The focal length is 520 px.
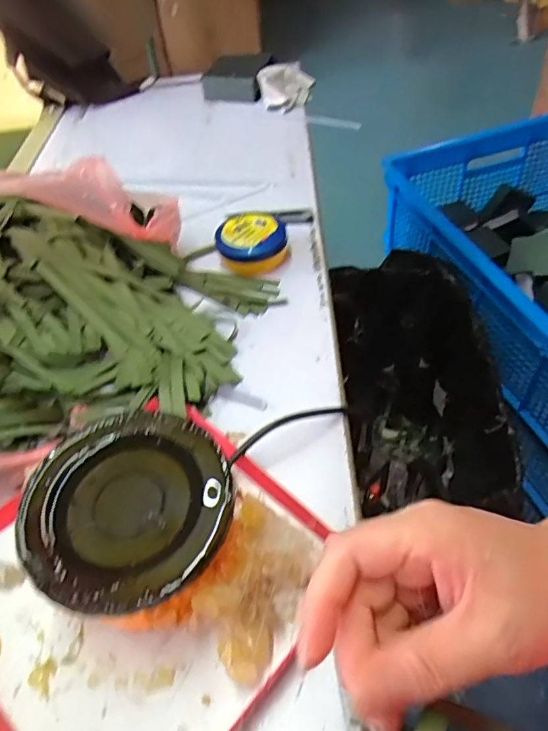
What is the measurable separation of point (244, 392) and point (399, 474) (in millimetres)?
691

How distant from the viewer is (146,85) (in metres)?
0.855

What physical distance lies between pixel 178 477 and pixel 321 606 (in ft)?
0.411

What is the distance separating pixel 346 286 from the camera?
995mm

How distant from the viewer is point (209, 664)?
0.297 meters

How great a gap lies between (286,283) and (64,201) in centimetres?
21.1

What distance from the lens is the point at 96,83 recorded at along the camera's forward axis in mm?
830

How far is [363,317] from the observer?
3.364 feet

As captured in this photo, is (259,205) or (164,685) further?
(259,205)

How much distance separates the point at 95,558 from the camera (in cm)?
26.9

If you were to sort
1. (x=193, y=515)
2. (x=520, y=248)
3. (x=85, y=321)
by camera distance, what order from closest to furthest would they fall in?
(x=193, y=515)
(x=85, y=321)
(x=520, y=248)

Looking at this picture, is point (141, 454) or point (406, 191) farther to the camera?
point (406, 191)

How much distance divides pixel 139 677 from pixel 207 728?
4.7cm

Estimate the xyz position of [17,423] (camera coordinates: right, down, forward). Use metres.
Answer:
(-0.198, 0.044, 0.401)

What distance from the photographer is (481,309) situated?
89.5 cm

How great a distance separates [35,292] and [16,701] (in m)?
0.343

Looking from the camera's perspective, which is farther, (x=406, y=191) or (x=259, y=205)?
(x=406, y=191)

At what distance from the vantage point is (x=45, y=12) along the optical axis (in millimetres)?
780

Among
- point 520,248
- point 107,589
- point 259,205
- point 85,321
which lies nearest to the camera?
point 107,589

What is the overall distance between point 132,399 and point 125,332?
0.231 ft

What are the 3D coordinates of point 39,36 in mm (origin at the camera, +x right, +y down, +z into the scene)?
(-341, -477, 754)

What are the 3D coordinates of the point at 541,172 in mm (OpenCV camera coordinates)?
(630, -456, 1228)

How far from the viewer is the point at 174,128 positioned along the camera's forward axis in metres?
0.807
